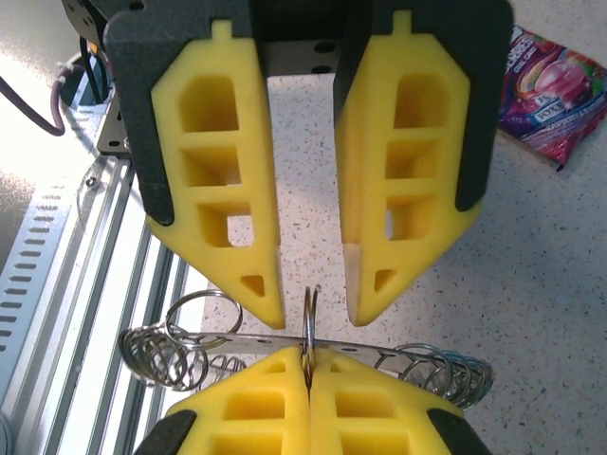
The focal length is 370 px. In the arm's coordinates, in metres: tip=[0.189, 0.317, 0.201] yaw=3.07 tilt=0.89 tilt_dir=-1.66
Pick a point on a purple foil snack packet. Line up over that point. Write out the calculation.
Purple foil snack packet: at (561, 89)
Spot straight below the gripper: (306, 389)
Offset right in the picture ≈ 0.229 m
Offset up in the picture ≈ 0.243 m
Picture right, in the arm's axes = (cos(yaw), sin(yaw)) = (cos(3.07), sin(3.07)) = (-0.997, 0.072)
Picture up, in the arm's axes = (-sin(yaw), cos(yaw)) = (-0.072, -0.997)
Move = offset right × picture right + offset up × picture up = 0.229 × (-0.997, 0.072) + 0.243 × (-0.072, -0.997) = (-0.246, -0.226) m
New position = tip + move = (0.189, 0.317) + (-0.246, -0.226) = (-0.057, 0.091) m
Distance to move = √((-0.246)² + (-0.226)²) = 0.334 m
Lined up before moving (within 0.02 m)? 0.334 ≥ 0.02, so no
